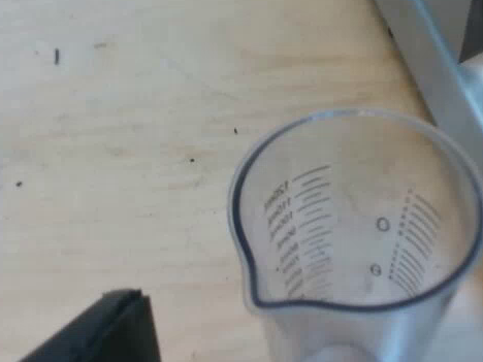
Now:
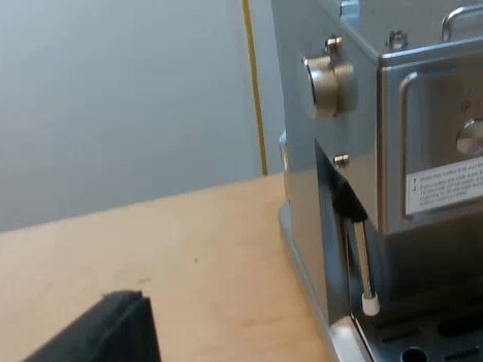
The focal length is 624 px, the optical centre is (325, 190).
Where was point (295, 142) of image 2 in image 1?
out of view
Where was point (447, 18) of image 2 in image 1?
out of view
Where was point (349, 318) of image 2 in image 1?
out of view
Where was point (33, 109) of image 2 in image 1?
out of view
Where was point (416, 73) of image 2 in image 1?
out of view
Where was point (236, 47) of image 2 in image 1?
out of view
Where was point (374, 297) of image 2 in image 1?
out of view
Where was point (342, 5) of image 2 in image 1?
out of view
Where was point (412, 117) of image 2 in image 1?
out of view
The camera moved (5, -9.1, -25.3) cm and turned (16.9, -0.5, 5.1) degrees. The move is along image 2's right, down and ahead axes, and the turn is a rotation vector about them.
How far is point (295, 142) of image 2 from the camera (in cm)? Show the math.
In image 1: out of view, so can't triangulate
Estimated depth ≈ 48.6 cm
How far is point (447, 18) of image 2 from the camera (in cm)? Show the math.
In image 1: out of view, so can't triangulate
Estimated depth ≈ 27.9 cm
